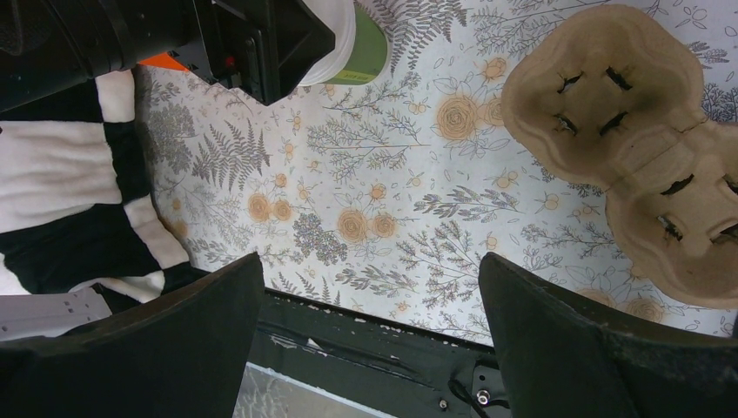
### Depth of the spot at pixel (379, 358) from the viewer? In mm, please. Digits only.
466

### Depth of the spot at pixel (418, 360) from the viewer? In mm, please. Digits only.
440

### Depth of the spot at pixel (66, 80) from the viewer? In mm, please. Digits only.
174

### Depth of the spot at pixel (297, 198) from the viewer? In mm, please. Digits only.
483

### Depth of the spot at pixel (455, 232) from the viewer? In mm, please. Digits only.
396

### Depth of the spot at pixel (627, 194) from the viewer? In mm, please. Digits only.
257

